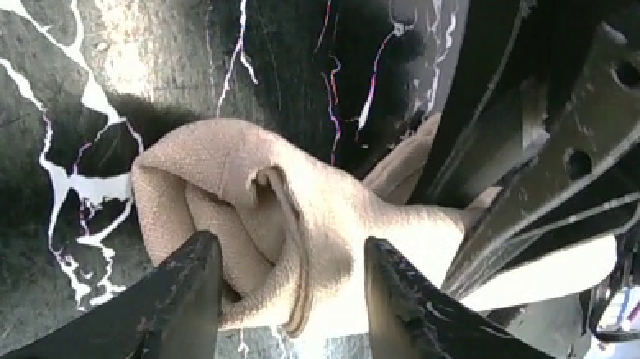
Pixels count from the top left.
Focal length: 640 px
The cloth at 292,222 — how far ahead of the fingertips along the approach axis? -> about 0.8 cm
